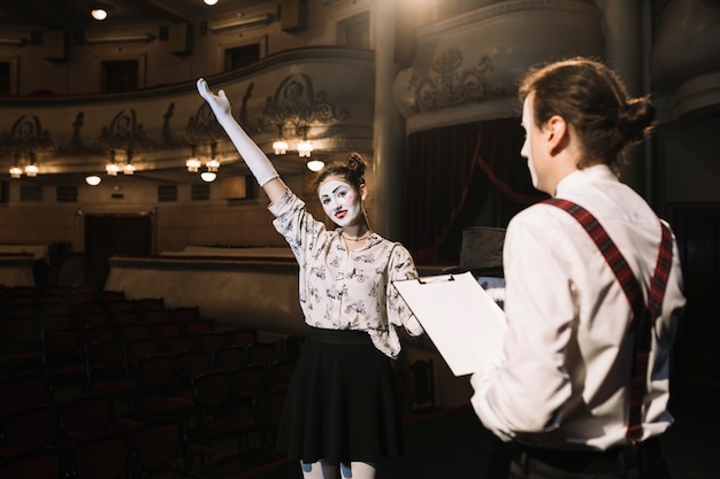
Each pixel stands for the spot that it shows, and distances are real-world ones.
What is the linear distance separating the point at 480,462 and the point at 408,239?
5034mm

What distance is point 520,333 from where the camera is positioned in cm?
104

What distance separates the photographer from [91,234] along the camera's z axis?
608 inches

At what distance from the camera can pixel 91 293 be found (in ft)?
33.1

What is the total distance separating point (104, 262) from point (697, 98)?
13719 mm

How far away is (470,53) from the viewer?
7.57 metres

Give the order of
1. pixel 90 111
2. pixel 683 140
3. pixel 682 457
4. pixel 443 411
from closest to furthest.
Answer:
1. pixel 682 457
2. pixel 443 411
3. pixel 683 140
4. pixel 90 111

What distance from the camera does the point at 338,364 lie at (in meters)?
2.08

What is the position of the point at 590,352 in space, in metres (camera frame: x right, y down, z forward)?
(0.43, 0.21, 1.07)

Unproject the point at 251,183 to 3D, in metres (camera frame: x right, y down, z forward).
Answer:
(-2.60, -1.35, 13.70)

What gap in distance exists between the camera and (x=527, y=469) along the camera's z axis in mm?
1201

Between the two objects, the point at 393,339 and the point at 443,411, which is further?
the point at 443,411

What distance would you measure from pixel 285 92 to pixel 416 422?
23.8 feet

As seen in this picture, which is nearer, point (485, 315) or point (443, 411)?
point (485, 315)

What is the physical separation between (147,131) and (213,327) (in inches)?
236

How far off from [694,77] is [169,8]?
12508 mm

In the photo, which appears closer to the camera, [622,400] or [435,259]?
[622,400]

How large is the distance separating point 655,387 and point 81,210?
654 inches

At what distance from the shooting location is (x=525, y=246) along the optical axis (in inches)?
41.6

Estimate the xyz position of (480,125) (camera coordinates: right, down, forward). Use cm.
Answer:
(162, -154, 771)

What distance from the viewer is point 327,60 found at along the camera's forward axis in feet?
31.9

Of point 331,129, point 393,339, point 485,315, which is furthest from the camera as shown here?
point 331,129

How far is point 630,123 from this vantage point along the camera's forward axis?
117cm
